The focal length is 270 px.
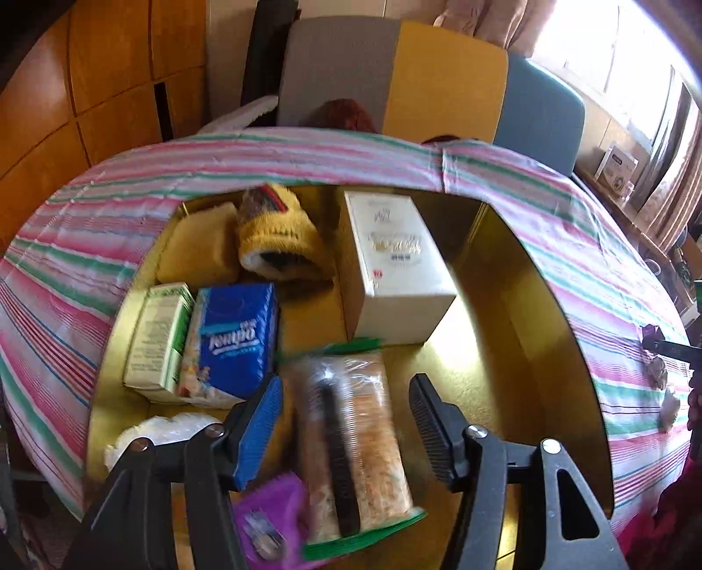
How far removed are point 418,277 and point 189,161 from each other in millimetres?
408

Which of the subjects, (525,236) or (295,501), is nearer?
(295,501)

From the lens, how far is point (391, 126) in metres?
0.727

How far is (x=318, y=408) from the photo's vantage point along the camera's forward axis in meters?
0.116

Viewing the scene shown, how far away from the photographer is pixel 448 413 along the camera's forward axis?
84mm

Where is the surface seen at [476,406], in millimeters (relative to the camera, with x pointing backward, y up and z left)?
(-150, -64, -84)

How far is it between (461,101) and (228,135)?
711mm

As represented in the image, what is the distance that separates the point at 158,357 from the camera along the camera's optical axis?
0.122 m

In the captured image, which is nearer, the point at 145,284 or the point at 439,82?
the point at 145,284

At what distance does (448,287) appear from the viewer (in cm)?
13.3

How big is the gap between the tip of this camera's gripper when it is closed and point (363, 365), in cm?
1.1

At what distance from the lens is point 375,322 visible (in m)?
0.141

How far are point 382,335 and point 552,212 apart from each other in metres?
0.413

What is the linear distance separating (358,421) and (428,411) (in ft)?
0.128

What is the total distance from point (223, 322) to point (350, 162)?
0.941ft

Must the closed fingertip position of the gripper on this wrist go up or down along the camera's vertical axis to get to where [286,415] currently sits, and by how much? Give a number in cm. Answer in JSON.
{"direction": "down", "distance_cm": 2.6}

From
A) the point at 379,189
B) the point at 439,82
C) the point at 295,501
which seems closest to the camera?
the point at 295,501

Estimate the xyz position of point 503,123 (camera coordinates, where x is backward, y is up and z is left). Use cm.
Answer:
(-62.3, 59.9, -51.9)

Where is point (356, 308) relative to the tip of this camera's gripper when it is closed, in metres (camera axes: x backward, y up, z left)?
(-0.013, 0.033, -0.006)

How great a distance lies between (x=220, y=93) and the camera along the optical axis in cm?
87.9

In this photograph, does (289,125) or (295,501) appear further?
(289,125)

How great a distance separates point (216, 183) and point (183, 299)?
21.3cm

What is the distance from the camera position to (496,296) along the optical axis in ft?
0.670

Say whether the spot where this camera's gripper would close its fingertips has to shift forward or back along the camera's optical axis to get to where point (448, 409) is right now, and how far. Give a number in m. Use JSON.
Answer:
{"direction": "back", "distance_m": 0.045}

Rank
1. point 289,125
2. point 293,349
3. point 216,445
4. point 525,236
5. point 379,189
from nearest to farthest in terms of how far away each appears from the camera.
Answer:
1. point 216,445
2. point 293,349
3. point 379,189
4. point 525,236
5. point 289,125

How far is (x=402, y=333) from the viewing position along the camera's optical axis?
0.509 ft

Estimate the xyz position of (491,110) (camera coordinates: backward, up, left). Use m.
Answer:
(-0.605, 0.633, -0.472)
